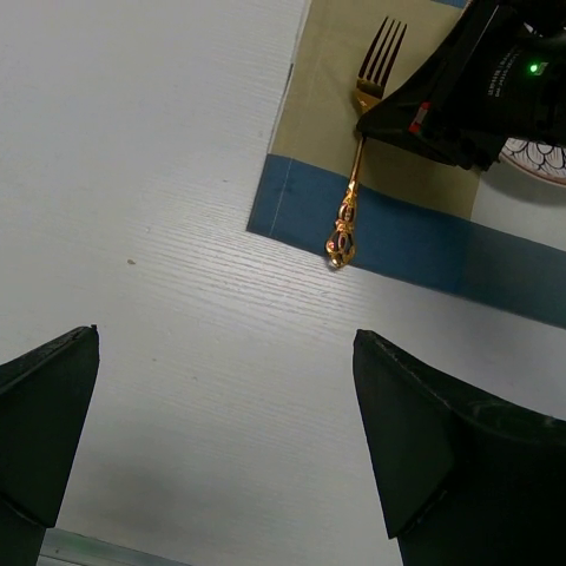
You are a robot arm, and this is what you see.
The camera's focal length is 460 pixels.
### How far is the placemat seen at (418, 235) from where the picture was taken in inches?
The picture puts the placemat at a depth of 15.2 inches.

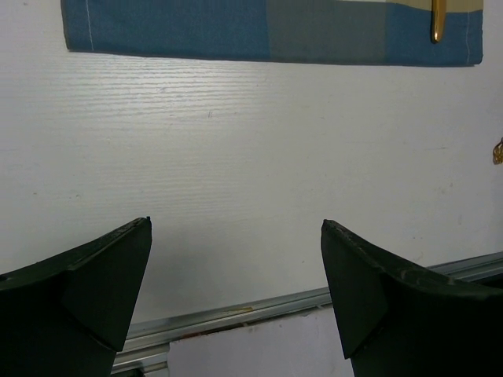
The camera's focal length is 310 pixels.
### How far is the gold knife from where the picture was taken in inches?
The picture puts the gold knife at a depth of 14.2 inches.

